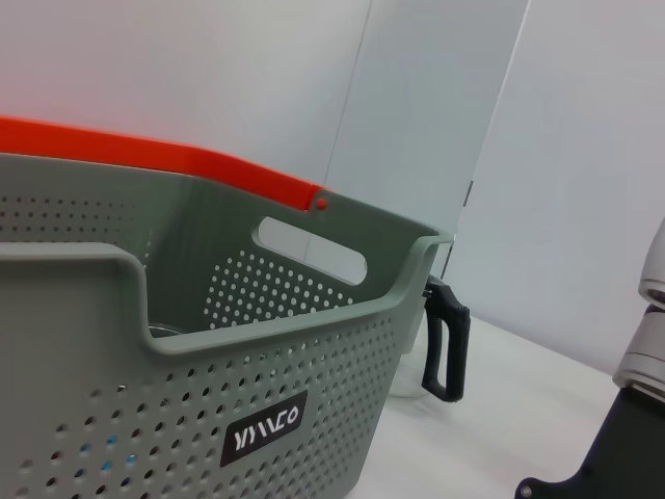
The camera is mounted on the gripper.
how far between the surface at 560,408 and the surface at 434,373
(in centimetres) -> ~19.2 cm
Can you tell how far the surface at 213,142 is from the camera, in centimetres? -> It's roughly 57.2 cm from the lens.
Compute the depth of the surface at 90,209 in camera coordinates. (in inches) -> Estimated at 18.7 in.
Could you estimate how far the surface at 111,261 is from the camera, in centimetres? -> I'd say 19.1 cm.
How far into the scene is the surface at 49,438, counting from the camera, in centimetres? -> It's 20.5 cm away.
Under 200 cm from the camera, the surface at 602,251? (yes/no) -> yes
